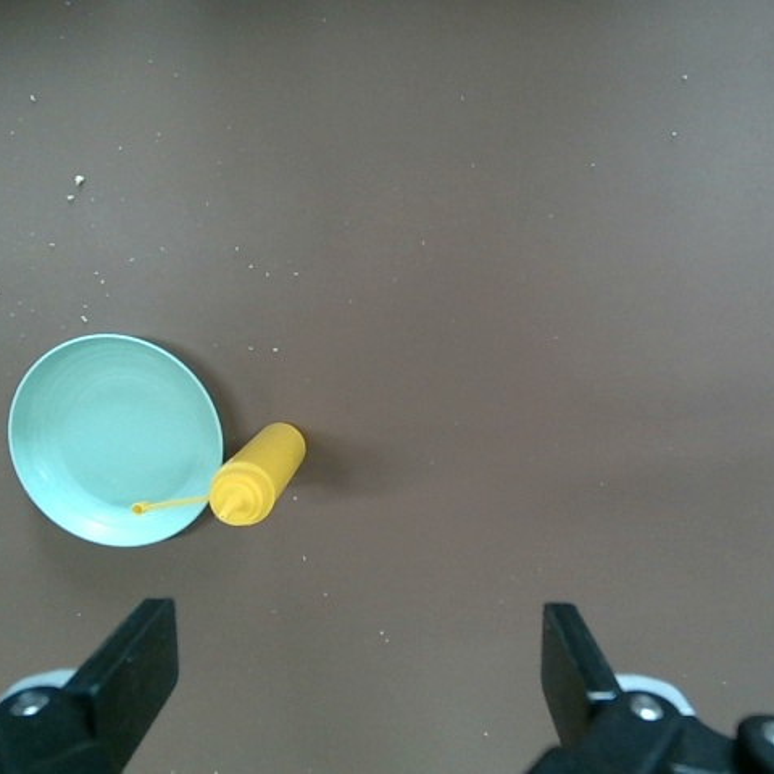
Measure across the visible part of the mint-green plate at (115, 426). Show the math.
Physical size ≈ 19.5 cm
Opposite edges: (77, 536), (150, 344)
Size in pixels = sqrt((150 - 77)^2 + (536 - 344)^2) = 205 px
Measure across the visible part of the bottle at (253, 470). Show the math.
Physical size ≈ 4.5 cm
Opposite edges: (232, 457), (282, 489)
Size in pixels = sqrt((282 - 232)^2 + (489 - 457)^2) = 59 px
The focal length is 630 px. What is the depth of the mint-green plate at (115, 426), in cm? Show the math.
Depth = focal length * physical size / size in pixels = 630 * 19.5 / 205 = 59.9 cm
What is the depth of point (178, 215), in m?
0.554
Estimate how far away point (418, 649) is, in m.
0.614
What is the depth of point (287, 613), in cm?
61.2
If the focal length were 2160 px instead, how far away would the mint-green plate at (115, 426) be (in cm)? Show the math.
Depth = focal length * physical size / size in pixels = 2160 * 19.5 / 205 = 205.5 cm
